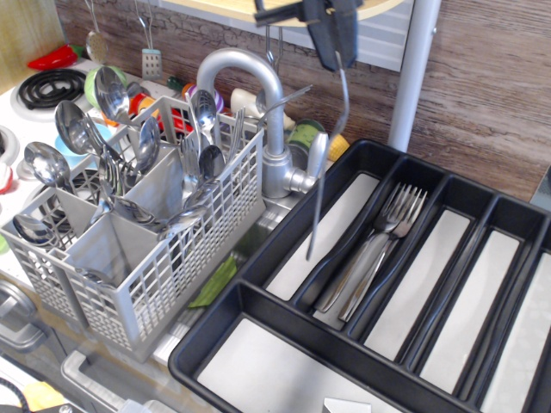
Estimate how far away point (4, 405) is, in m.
0.254
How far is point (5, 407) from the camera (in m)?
0.254
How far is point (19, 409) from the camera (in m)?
0.253
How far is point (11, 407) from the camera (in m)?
0.254
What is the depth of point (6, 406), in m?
0.254
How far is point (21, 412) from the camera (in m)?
0.252
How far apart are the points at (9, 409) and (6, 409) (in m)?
0.002
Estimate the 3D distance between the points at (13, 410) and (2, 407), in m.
0.006
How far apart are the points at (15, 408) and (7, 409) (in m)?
0.004
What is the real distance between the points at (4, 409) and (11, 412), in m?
0.004
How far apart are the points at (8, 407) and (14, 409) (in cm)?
0.3
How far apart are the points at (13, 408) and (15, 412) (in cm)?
0.3
